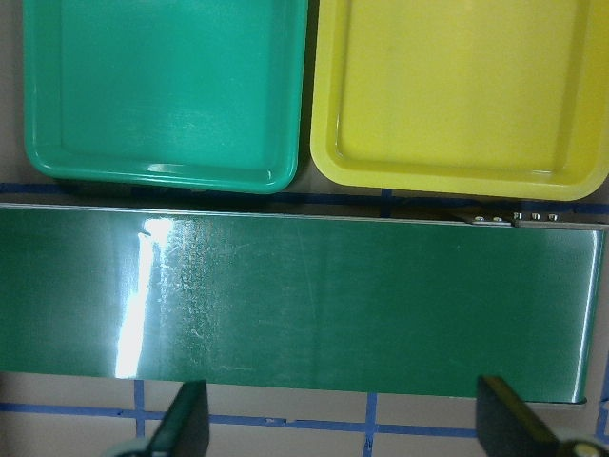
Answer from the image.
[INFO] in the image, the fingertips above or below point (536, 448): above
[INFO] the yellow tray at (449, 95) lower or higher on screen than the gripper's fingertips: higher
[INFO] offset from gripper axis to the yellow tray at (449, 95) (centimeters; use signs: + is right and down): (11.8, -15.1)
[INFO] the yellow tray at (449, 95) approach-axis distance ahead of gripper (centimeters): 26.4
